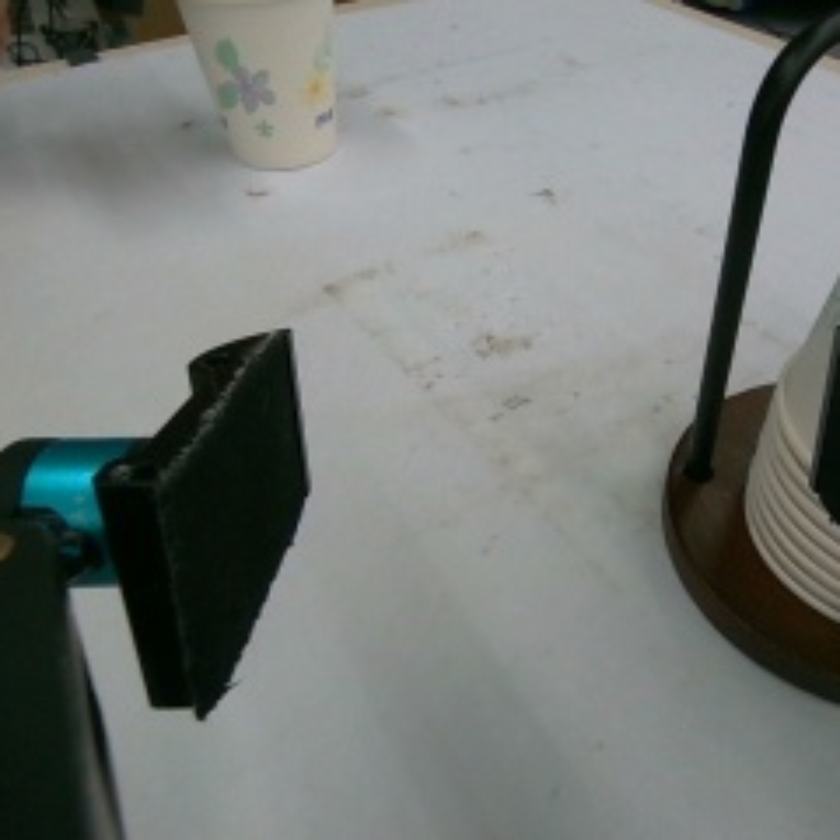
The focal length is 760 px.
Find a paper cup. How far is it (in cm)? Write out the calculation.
Location: (260, 40)
Endpoints: (208, 84), (334, 84)
Size in the image = 334 - 208 = 126 px
Actual size: about 5.9 cm
Distance from the camera = focal length * actual size / size in the image = 760 * 5.9 / 126 = 35.6 cm
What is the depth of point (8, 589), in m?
0.062
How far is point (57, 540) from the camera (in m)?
0.076
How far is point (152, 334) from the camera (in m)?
0.283
